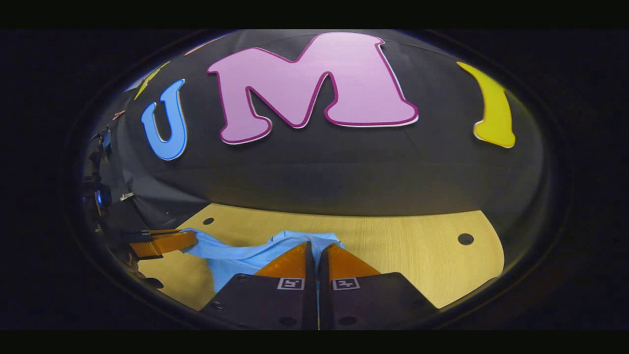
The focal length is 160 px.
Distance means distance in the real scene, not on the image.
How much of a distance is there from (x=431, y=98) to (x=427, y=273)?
437 millimetres

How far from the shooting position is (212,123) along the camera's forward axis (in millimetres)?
302

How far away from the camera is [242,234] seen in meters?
0.488

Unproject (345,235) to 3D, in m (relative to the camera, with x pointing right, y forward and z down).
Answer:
(0.088, 0.431, 0.181)

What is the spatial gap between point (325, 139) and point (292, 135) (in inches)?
2.56

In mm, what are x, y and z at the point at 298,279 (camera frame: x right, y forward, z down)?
(-10, 73, 63)

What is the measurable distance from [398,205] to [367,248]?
0.514ft

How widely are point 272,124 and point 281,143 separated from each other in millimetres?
50

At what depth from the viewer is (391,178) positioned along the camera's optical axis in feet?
1.068

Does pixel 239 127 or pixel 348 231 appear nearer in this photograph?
pixel 239 127

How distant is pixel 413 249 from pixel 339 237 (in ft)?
0.732

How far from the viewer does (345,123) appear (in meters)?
0.259

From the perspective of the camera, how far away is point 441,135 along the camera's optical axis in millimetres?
229

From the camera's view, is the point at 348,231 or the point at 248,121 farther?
the point at 348,231

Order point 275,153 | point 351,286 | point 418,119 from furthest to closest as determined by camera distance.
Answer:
point 275,153 → point 418,119 → point 351,286

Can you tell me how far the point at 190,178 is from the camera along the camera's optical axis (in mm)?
459

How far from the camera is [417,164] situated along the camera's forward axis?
0.286 metres

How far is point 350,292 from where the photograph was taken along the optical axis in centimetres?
5.8

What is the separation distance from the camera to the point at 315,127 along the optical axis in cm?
27.7

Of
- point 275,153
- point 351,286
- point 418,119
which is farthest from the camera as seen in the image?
point 275,153

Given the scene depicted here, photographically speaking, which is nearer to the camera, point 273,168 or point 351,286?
point 351,286

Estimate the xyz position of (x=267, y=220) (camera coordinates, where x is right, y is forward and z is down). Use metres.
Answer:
(-0.178, 0.546, 0.167)

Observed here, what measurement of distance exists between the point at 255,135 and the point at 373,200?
0.335 meters
